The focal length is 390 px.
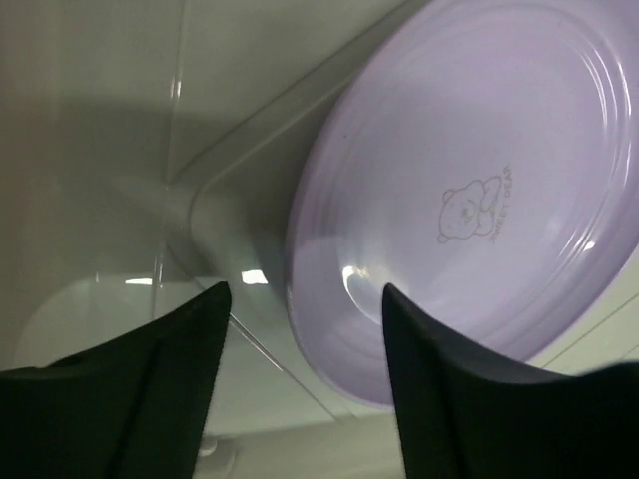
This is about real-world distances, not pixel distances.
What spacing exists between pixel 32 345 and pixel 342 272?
11.7 cm

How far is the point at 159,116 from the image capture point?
0.391 feet

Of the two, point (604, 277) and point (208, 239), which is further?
point (604, 277)

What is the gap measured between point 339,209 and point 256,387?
9.7cm

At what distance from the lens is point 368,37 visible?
5.16 inches

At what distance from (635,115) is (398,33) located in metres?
0.136

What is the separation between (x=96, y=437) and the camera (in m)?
0.063

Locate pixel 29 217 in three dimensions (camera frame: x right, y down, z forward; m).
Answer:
(-0.083, -0.007, 0.110)

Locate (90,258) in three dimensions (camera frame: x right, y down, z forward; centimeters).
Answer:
(-7.5, 0.5, 12.7)

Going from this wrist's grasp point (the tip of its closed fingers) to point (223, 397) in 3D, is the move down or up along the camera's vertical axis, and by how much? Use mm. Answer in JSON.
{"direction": "down", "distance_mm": 56}

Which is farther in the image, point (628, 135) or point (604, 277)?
point (604, 277)

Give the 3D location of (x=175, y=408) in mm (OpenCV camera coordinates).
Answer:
(-35, 40, 93)

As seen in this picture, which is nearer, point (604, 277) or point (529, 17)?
point (529, 17)

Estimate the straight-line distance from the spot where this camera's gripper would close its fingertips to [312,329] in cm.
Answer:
3.4

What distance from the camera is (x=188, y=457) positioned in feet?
0.337

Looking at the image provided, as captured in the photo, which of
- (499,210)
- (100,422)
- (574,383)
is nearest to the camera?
(574,383)

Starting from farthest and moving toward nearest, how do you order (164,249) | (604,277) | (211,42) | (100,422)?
(604,277), (164,249), (211,42), (100,422)

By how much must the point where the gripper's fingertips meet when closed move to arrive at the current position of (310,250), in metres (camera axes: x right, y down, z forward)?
(0.002, -0.013, 0.013)

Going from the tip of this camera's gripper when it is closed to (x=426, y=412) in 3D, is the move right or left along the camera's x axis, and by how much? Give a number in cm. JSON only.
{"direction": "right", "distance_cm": 2.9}

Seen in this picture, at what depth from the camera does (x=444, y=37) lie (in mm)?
140

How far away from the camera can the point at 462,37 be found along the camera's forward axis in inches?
5.63

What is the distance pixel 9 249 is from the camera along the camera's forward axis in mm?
114

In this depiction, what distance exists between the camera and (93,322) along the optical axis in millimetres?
138

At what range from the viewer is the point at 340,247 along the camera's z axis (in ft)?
0.549

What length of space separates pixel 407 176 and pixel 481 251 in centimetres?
6.9

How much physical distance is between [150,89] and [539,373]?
121 millimetres
